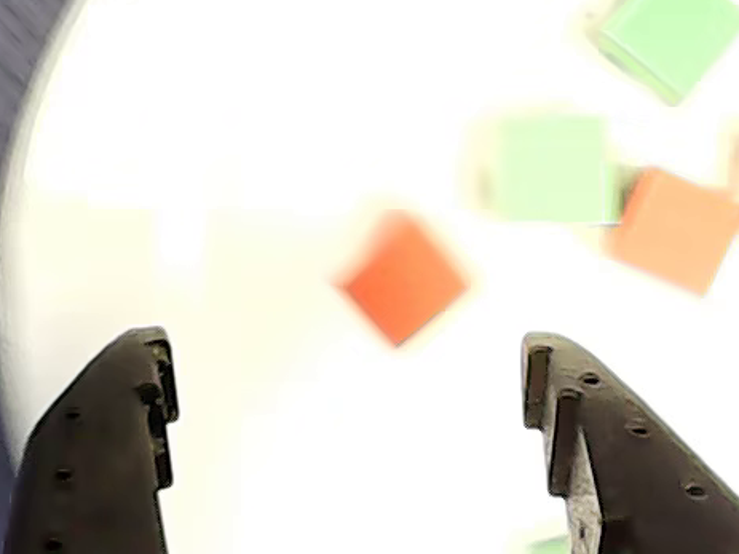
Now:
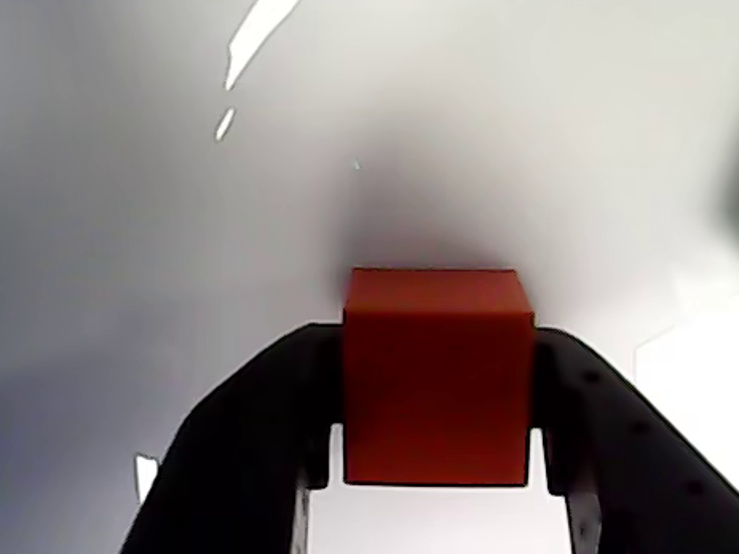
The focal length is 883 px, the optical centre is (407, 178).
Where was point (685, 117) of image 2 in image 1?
[432, 158]
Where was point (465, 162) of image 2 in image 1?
[318, 224]
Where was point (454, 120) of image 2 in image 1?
[305, 203]
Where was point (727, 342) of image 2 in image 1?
[511, 280]
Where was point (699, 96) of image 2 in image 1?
[437, 143]
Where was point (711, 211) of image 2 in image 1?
[468, 206]
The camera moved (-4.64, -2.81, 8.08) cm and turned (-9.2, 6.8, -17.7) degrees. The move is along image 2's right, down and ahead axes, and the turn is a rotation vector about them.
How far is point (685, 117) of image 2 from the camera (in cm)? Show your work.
Same point in image 1: (432, 158)
Lens distortion: too large to triangulate
Estimated depth ≈ 10.7 cm
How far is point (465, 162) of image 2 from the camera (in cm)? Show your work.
Same point in image 1: (318, 224)
Lens distortion: small
Without the rotation = (318, 224) rotated by (9.2, -6.8, 17.7) degrees = (223, 37)
Disparity in x = 223 − 465 = -242 px
Pixels from centre = 223 − 407 = -184 px
Depth = (focal length × move right − pixels from centre × move ahead) ÷ disparity = (883 × (-4.64) − (-184) × 8.08) ÷ (-242) = (-4097.12 − (-1486.72)) ÷ (-242) = -2610.4 ÷ (-242) = 10.8 cm
